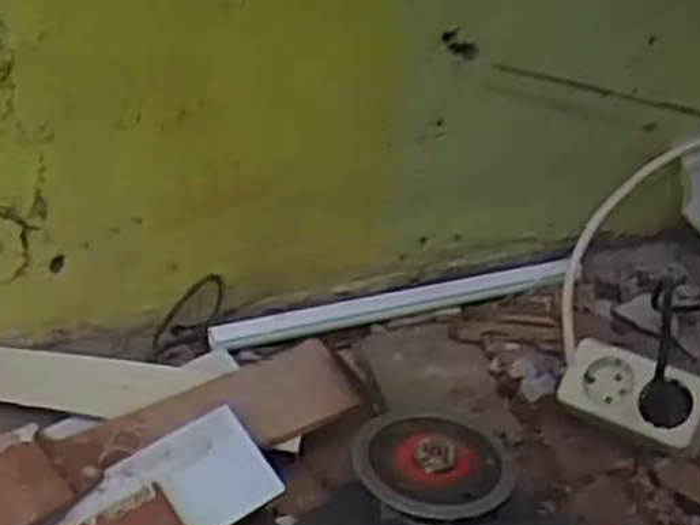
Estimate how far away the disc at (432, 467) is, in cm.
60.7
